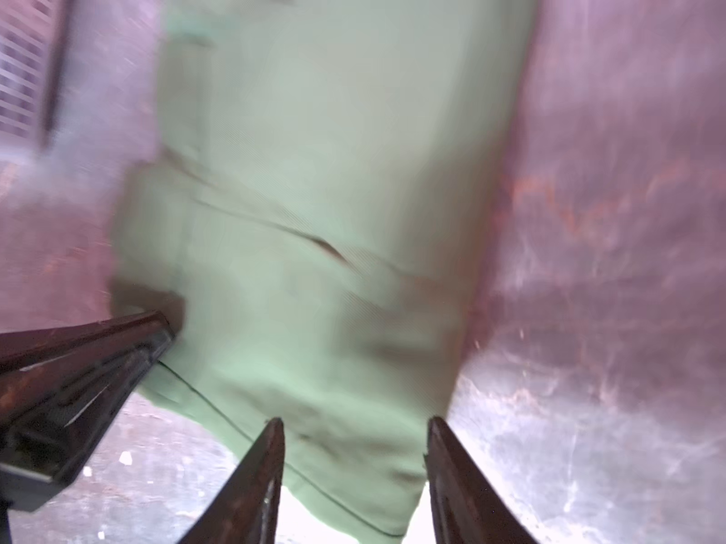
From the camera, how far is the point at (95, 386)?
The range from the camera to the point at (95, 386) is 13.7 centimeters.
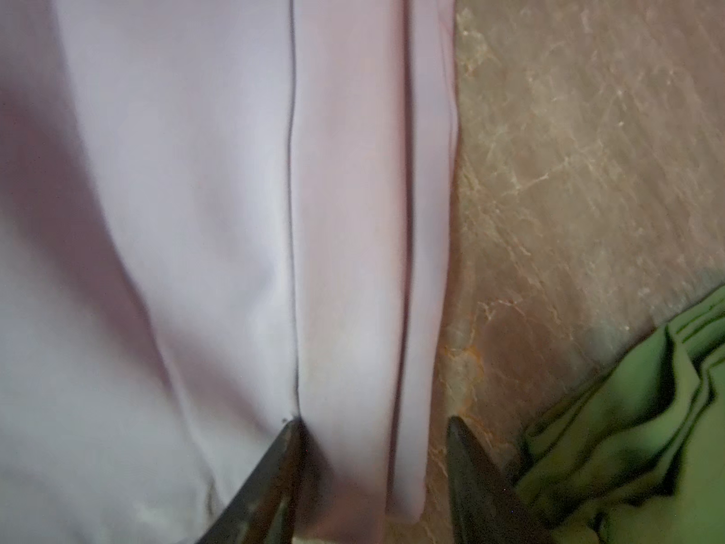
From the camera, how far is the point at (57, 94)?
The range from the camera to the point at (57, 94) is 8.1 centimeters.
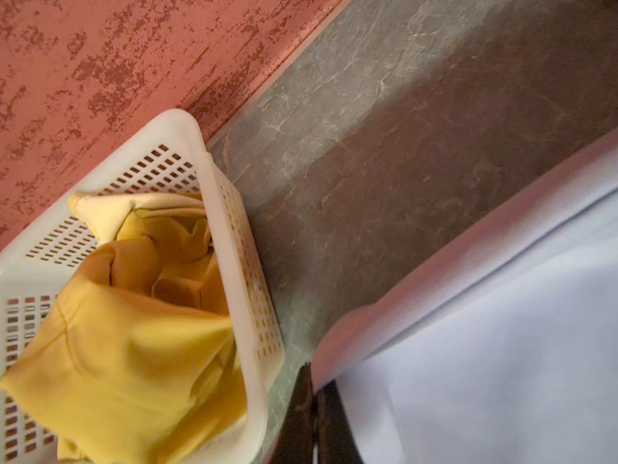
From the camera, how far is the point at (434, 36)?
The range from the camera to the point at (434, 36) is 25.4 centimeters.
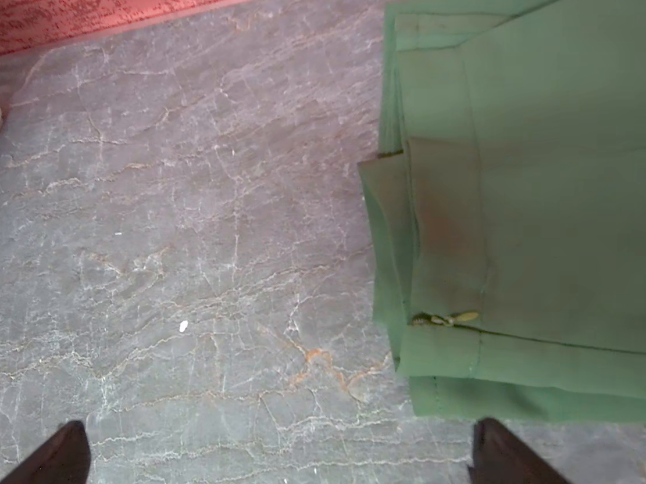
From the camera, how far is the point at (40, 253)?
The range from the camera to the point at (40, 253) is 31.3 centimeters.
